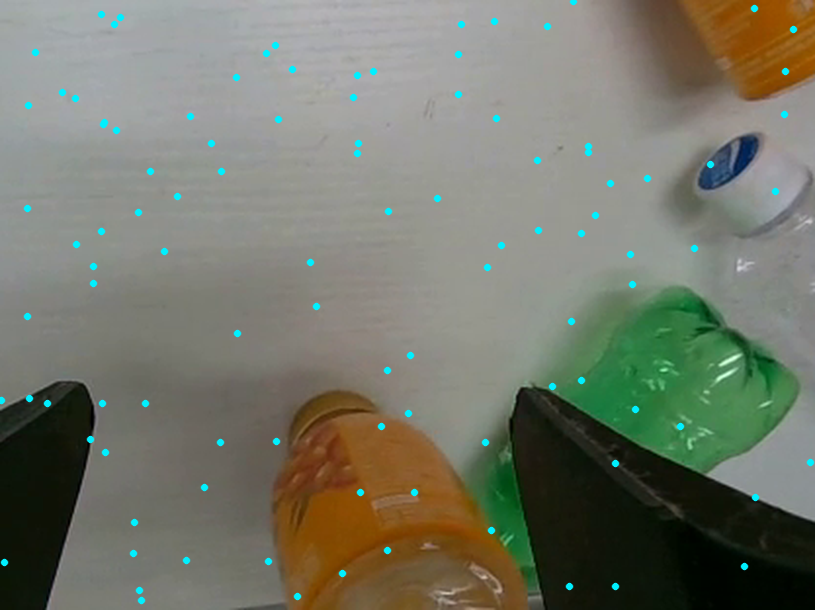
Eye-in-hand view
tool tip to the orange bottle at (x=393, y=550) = 6 cm.
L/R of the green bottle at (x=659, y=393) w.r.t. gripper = Right.
